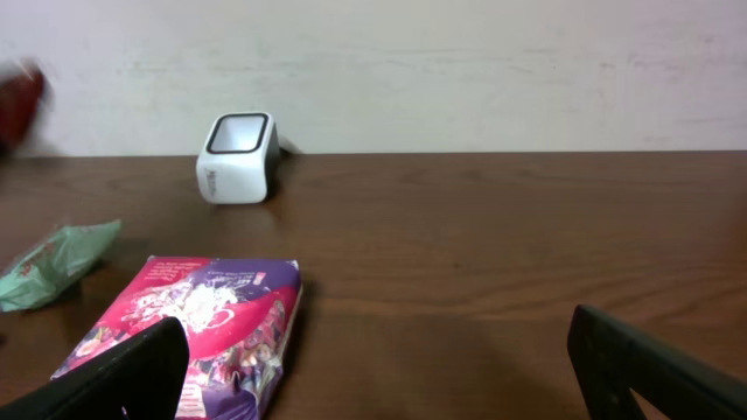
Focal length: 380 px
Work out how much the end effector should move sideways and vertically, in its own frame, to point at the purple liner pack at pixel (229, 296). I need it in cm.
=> Left by 9.7 cm, then down by 9.2 cm
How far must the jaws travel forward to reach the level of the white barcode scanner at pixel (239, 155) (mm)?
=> 382 mm
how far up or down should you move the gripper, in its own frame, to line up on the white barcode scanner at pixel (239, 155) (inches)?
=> Down by 2.5 in
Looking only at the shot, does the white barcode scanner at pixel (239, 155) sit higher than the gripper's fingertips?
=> Yes
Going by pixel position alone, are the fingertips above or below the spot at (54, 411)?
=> Above
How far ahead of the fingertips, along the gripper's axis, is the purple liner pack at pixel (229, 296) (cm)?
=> 13.8 cm
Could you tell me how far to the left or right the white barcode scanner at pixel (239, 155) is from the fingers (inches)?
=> Left by 6.5 in
